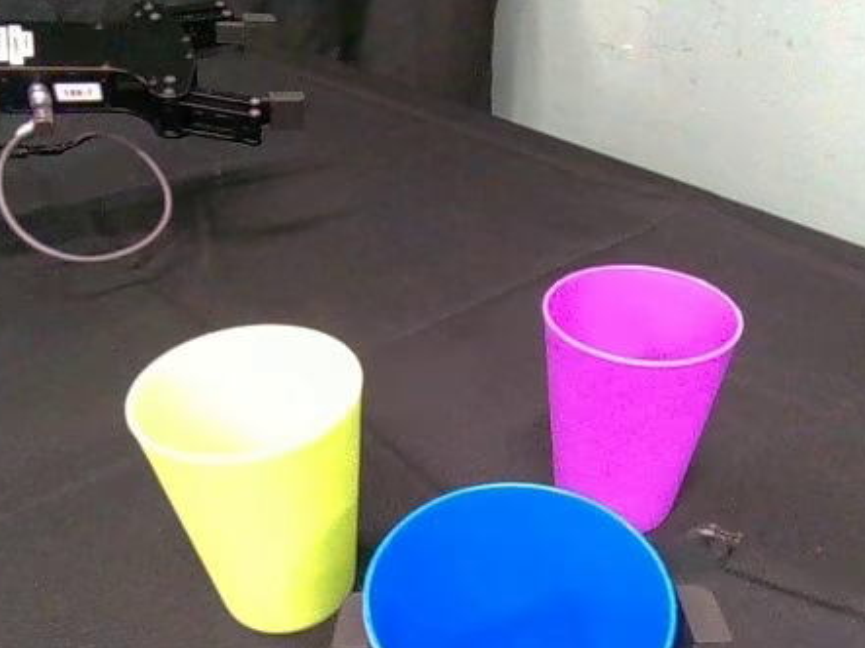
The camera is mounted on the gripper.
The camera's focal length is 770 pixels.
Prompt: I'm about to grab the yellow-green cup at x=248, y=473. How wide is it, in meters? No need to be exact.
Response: Just about 0.05 m.

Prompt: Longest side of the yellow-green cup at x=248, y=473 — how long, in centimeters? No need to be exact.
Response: around 9 cm

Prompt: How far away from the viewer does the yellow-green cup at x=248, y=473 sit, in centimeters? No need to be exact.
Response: 19 cm.

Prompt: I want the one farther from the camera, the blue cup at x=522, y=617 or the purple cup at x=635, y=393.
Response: The purple cup is the more distant one.

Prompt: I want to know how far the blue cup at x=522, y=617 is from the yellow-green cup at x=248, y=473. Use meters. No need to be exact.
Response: Roughly 0.08 m.

